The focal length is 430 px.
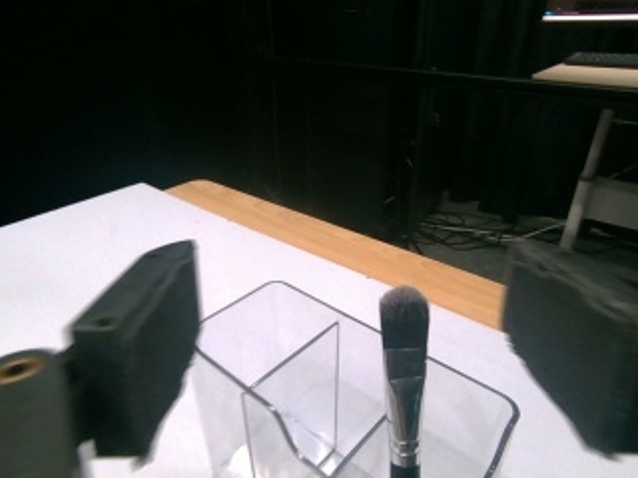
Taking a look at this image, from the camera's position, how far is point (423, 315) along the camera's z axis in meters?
0.176

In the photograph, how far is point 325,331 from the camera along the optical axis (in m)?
0.202

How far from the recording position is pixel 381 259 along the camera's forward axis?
0.477 meters

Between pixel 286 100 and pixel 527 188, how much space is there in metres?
1.166

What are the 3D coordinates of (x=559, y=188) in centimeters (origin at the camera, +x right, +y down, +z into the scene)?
(102.9, -21.7, 186.3)

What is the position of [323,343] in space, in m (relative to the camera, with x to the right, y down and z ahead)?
(0.002, 0.049, 0.203)

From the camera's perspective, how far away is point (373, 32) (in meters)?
1.452

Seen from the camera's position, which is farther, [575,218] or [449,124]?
[449,124]

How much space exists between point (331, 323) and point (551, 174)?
1.946 metres

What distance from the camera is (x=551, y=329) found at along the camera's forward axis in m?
0.080

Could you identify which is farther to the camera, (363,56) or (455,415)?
(363,56)

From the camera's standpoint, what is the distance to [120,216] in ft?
1.742

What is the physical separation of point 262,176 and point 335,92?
38.8 cm

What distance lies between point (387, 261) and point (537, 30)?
159.1 centimetres

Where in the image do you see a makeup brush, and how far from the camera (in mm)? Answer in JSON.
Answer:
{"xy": [403, 389], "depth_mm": 171}

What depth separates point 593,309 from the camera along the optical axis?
0.229 feet

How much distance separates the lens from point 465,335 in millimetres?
344

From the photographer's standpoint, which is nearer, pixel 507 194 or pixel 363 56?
pixel 363 56
